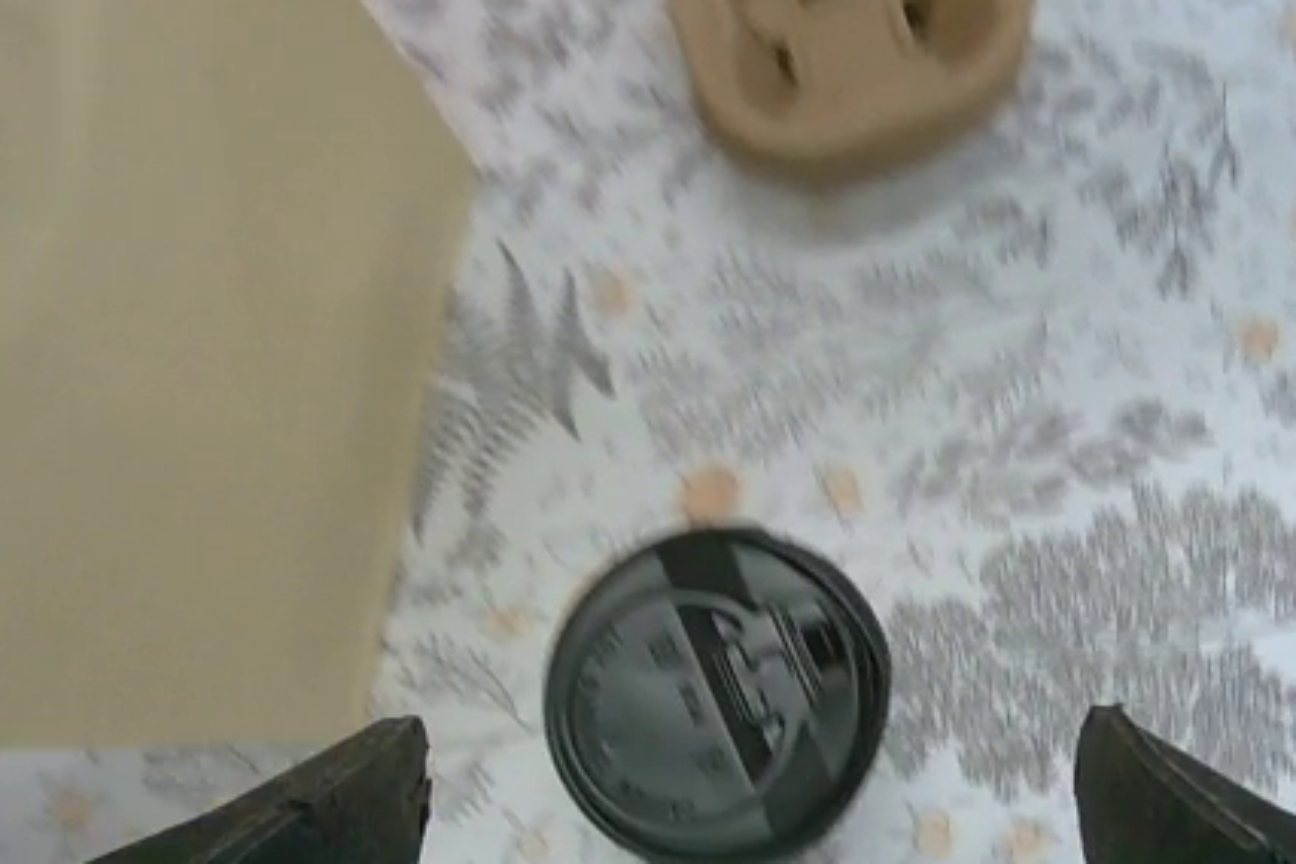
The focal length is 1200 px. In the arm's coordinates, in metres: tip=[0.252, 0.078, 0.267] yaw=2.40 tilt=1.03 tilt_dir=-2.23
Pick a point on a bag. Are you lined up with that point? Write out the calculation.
Bag: pixel (129, 193)
Going straight down, the gripper lands at: (843, 761)
Error right in the image ≈ -0.146 m
Error up in the image ≈ 0.120 m
Image right, in the arm's axes = (cos(yaw), sin(yaw)) = (cos(2.40), sin(2.40)) = (-0.737, 0.675)
Image up, in the arm's axes = (-sin(yaw), cos(yaw)) = (-0.675, -0.737)
Move = error right × image right + error up × image up = -0.146 × (-0.737, 0.675) + 0.120 × (-0.675, -0.737) = (0.027, -0.187) m
New position = tip + move = (0.252, 0.078) + (0.027, -0.187) = (0.279, -0.109) m
Length of the move = √(0.027² + (-0.187)²) = 0.189 m
Lined up (within 0.02 m)? 0.189 ≥ 0.02, so no
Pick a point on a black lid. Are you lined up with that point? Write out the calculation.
Black lid: pixel (716, 686)
Going straight down, the gripper lands at: (843, 761)
Error right in the image ≈ -0.032 m
Error up in the image ≈ 0.018 m
Image right, in the arm's axes = (cos(yaw), sin(yaw)) = (cos(2.40), sin(2.40)) = (-0.737, 0.675)
Image up, in the arm's axes = (-sin(yaw), cos(yaw)) = (-0.675, -0.737)
Move = error right × image right + error up × image up = -0.032 × (-0.737, 0.675) + 0.018 × (-0.675, -0.737) = (0.011, -0.035) m
New position = tip + move = (0.252, 0.078) + (0.011, -0.035) = (0.263, 0.043) m
Length of the move = √(0.011² + (-0.035)²) = 0.037 m
Lined up (within 0.02 m)? 0.037 ≥ 0.02, so no
